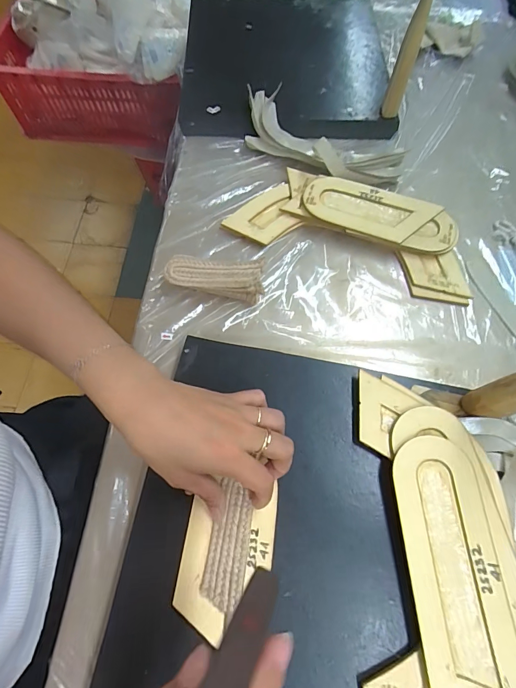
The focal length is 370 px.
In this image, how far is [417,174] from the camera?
1.592 feet

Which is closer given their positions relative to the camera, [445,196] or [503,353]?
[503,353]

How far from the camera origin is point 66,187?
4.790ft

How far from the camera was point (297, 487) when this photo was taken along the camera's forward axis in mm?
316

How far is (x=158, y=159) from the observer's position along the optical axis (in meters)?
0.996

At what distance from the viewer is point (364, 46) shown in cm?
55.0

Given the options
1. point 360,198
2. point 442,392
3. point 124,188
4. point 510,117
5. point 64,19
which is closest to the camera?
point 442,392

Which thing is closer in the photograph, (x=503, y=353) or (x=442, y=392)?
(x=442, y=392)

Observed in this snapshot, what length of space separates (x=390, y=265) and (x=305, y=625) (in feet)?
1.170

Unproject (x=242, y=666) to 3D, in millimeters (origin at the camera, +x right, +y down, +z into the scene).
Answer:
(-6, 127, 144)

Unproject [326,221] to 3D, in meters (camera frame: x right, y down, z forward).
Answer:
(0.081, -0.145, 0.433)

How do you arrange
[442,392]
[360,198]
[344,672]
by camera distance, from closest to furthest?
[344,672]
[442,392]
[360,198]

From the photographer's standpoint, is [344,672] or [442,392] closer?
[344,672]

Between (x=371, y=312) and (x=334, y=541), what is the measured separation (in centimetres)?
23.2

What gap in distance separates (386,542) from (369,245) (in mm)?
307

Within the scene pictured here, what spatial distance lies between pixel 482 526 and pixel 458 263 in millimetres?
276

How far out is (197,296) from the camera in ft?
1.349

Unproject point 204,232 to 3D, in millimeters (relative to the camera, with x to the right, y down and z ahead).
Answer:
(-64, -136, 445)

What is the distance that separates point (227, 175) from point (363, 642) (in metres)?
0.497

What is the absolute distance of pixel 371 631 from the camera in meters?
0.275

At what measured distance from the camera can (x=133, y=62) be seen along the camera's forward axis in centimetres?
80.0

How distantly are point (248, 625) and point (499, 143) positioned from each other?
637 mm

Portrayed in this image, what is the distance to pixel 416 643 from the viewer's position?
26.8cm
